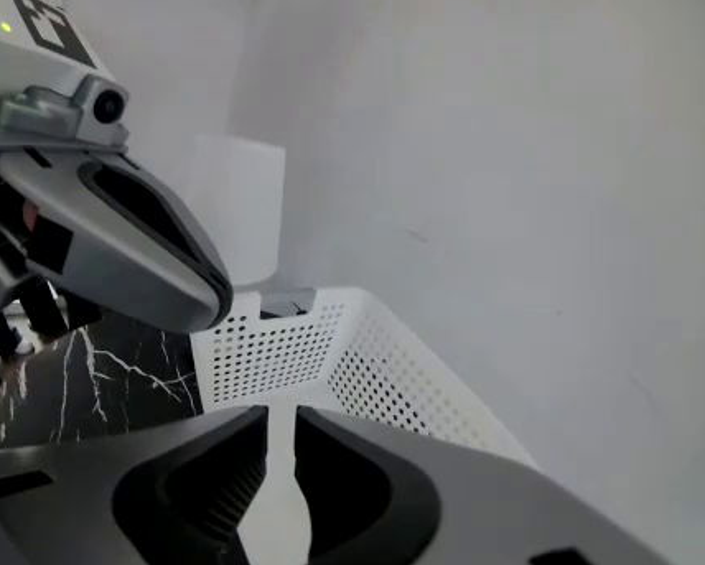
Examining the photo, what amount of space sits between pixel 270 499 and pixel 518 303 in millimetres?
446

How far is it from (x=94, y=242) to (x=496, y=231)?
44.7 cm

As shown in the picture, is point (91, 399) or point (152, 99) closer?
point (91, 399)

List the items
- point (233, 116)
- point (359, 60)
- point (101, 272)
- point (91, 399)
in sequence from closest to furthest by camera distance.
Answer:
point (101, 272)
point (91, 399)
point (359, 60)
point (233, 116)

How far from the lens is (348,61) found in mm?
526

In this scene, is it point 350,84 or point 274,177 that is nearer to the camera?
point 274,177

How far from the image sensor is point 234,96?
1.061 metres

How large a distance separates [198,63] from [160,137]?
439 millimetres

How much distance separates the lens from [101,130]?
7.4 centimetres

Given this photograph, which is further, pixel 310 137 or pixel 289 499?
pixel 310 137

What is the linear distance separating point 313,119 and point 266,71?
0.505m

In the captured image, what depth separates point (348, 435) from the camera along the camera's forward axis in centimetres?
8.0

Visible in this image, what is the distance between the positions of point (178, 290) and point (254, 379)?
1.071 feet

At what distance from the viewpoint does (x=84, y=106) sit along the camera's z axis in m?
0.059

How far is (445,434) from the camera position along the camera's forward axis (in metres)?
0.275

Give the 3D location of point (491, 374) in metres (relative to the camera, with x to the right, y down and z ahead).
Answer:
(0.229, 0.144, 0.383)

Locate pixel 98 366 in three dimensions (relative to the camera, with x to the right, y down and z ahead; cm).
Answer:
(-43.7, 15.3, 28.0)

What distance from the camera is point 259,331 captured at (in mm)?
304

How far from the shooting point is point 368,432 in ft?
0.272

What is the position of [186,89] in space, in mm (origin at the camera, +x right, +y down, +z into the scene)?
(-771, -1003, 891)

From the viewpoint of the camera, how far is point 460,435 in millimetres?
263

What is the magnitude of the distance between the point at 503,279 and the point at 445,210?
147mm

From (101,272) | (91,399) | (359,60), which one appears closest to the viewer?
(101,272)
